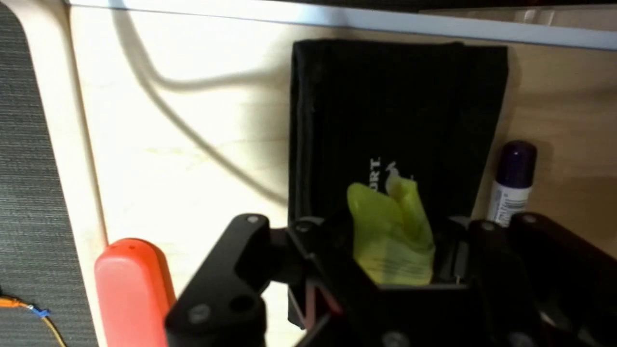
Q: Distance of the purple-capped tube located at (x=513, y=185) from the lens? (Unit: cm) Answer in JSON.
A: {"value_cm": 18.4}
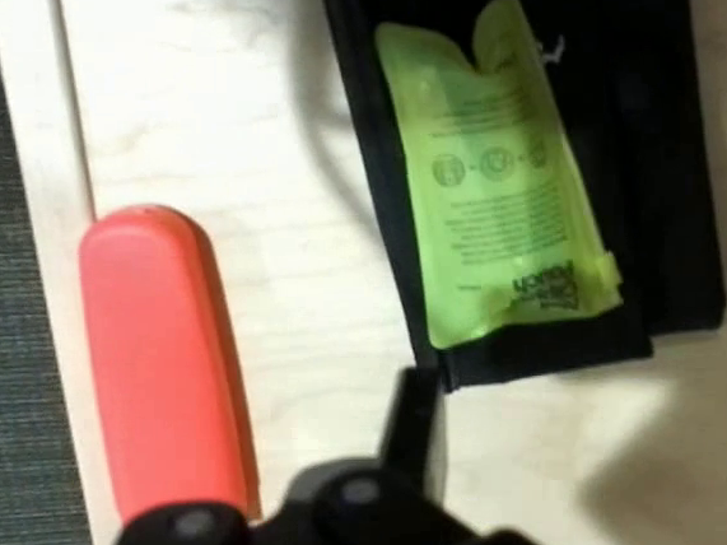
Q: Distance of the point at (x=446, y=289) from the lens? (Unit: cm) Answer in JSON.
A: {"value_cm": 27.7}
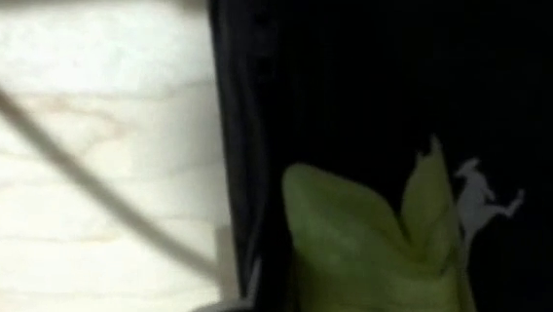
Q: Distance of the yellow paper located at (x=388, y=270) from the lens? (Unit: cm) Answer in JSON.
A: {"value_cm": 13.5}
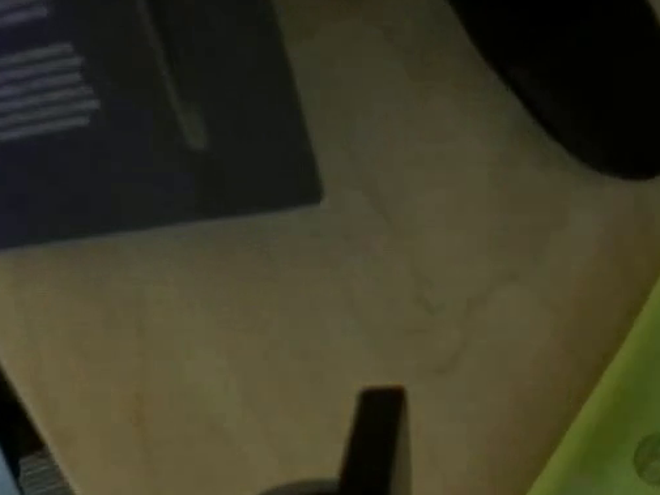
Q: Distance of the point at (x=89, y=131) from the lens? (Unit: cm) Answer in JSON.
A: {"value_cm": 15.8}
